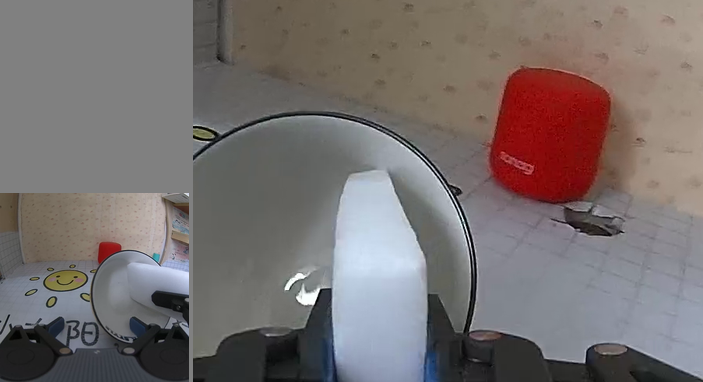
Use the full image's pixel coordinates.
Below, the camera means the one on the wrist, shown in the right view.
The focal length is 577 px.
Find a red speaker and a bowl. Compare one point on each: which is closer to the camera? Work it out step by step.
Red speaker: pixel (549, 136), depth ≈ 36.3 cm
Bowl: pixel (245, 220), depth ≈ 18.3 cm
Depths: 18.3 < 36.3
Answer: bowl
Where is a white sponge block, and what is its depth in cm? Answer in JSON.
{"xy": [377, 275], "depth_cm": 9.8}
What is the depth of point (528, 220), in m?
0.356
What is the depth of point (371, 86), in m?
0.512
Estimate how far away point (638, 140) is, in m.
0.398
